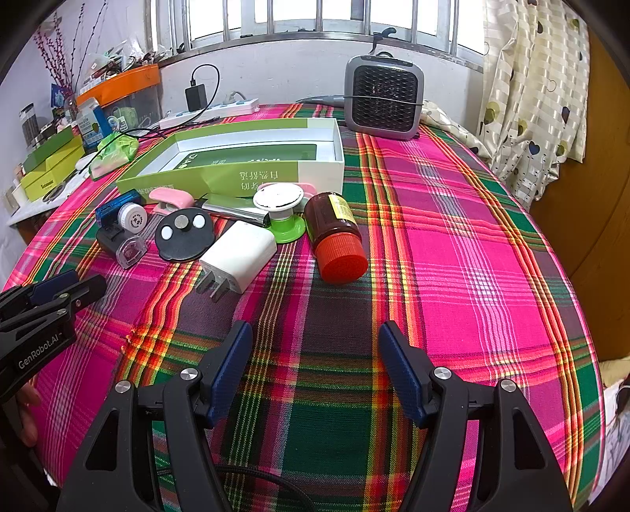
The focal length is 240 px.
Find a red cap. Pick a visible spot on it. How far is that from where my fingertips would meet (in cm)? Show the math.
Where the fingertips would meet: at (315, 331), depth ≈ 12.9 cm
Red cap: at (340, 255), depth ≈ 12.5 cm
Ahead = object depth - fingertip depth = 12.5 - 12.9 = -0.4 cm
Right of the fingertips ≈ 1.3 cm
Down from the fingertips ≈ -4.1 cm
Straight-line distance = √(ahead² + right² + down²) = √((-0.4)² + 1.3² + (-4.1)²) = 4.3 cm
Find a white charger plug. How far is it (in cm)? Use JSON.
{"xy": [243, 249], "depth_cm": 13.8}
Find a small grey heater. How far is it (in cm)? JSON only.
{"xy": [384, 88], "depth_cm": 26.5}
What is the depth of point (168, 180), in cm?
19.0
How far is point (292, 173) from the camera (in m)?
0.19
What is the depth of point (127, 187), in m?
0.19
